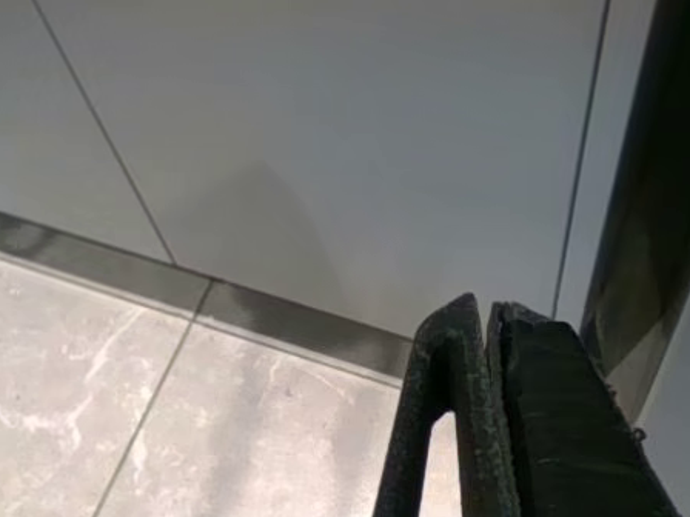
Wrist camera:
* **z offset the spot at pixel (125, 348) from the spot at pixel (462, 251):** 10.0 inches
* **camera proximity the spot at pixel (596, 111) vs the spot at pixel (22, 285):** the spot at pixel (596, 111)
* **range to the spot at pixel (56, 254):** 39.7 inches
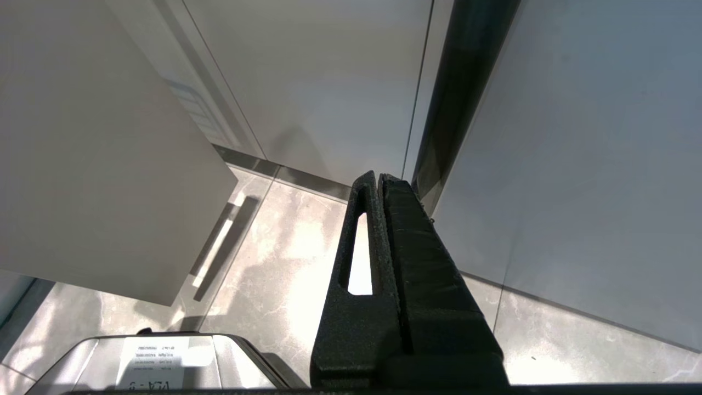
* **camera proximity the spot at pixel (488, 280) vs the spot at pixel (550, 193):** the spot at pixel (550, 193)
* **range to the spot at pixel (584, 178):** 14.9 inches
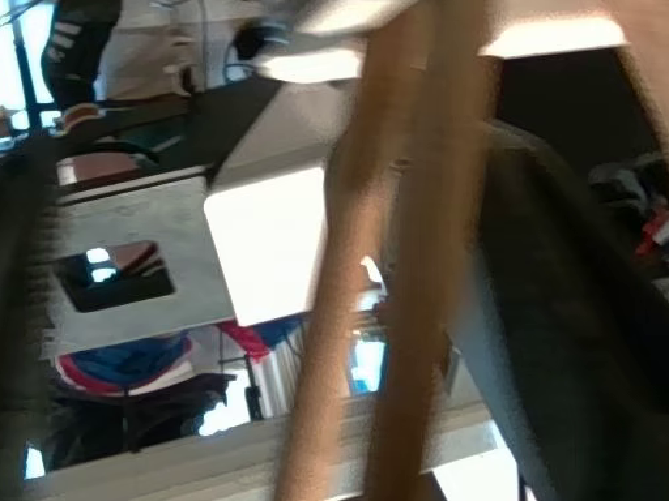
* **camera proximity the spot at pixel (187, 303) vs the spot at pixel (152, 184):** the spot at pixel (152, 184)
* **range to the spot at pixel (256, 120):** 13.9 inches
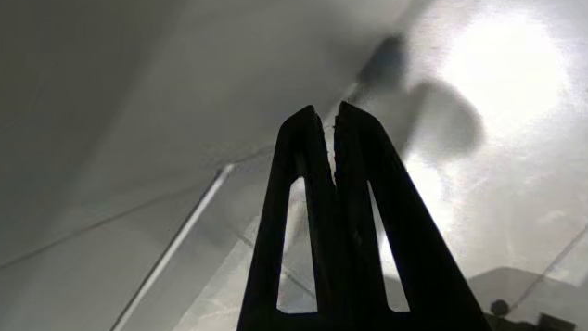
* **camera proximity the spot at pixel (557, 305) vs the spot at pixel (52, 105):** the spot at pixel (52, 105)
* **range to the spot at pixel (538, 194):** 34.2 inches
